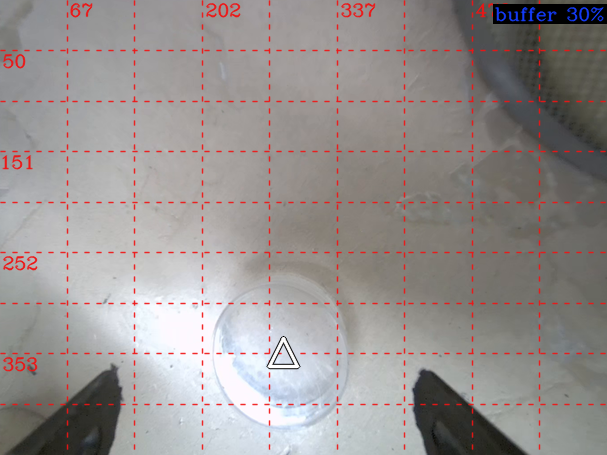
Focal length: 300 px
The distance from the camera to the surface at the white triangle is 6.0 inches.
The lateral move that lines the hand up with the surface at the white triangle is 0.3 inches right.
